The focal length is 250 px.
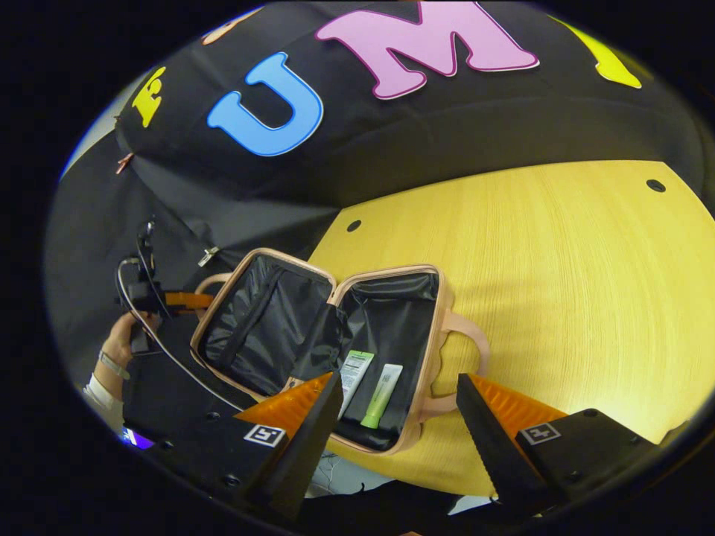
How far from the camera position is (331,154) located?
2.004 feet

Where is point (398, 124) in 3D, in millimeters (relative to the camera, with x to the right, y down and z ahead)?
(84, -394, 472)

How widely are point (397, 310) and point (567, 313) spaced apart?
0.310 m

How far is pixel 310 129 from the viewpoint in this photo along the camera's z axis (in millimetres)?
524

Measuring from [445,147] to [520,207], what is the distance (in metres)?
0.256

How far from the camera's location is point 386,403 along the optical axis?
33.0cm

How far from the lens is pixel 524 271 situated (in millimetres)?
332

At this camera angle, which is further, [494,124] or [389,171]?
[389,171]

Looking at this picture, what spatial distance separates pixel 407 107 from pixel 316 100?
8.68 inches

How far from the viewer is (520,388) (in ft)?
0.734

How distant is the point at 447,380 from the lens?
0.303 meters

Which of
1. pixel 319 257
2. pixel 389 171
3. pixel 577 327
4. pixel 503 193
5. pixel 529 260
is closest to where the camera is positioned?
pixel 577 327

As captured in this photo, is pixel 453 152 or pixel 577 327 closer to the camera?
pixel 577 327

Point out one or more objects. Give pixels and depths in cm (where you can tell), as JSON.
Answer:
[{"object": "suitcase", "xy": [436, 297]}, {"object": "white tube", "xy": [354, 377], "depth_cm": 40.0}, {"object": "beige handle", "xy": [471, 330], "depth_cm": 29.7}, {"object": "pale green tube", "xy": [380, 394], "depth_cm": 34.4}, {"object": "table", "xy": [549, 284], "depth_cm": 28.8}]

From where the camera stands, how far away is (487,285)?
0.365 meters

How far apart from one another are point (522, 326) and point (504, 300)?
61 millimetres

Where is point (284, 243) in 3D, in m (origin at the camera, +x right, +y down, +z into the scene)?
(-0.307, -0.115, 0.964)

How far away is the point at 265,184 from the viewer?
763mm
